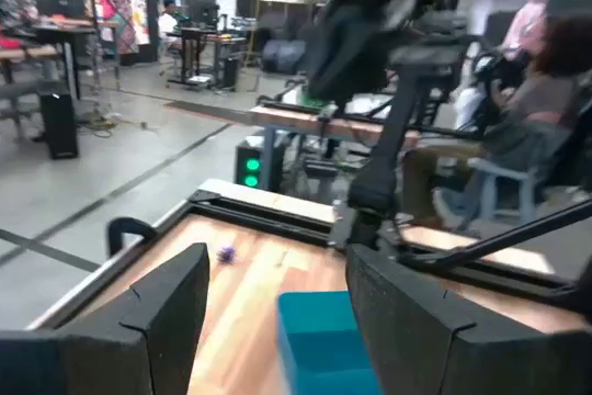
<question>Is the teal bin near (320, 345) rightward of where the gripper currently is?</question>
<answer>yep</answer>
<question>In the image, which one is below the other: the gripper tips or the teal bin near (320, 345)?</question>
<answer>the teal bin near (320, 345)</answer>
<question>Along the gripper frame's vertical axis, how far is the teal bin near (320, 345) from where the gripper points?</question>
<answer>down 30.0 centimeters</answer>
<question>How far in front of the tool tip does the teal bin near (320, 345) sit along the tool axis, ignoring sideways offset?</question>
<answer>about 29.7 centimeters</answer>
